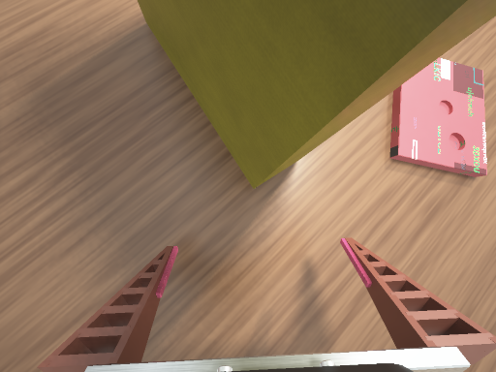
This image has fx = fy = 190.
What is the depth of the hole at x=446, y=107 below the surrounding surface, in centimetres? Roughly 0.3 cm
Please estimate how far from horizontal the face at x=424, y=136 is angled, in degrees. Roughly 0 degrees
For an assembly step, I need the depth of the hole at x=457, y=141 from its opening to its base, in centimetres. Roughly 0.5 cm
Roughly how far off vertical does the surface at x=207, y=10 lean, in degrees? Roughly 0 degrees
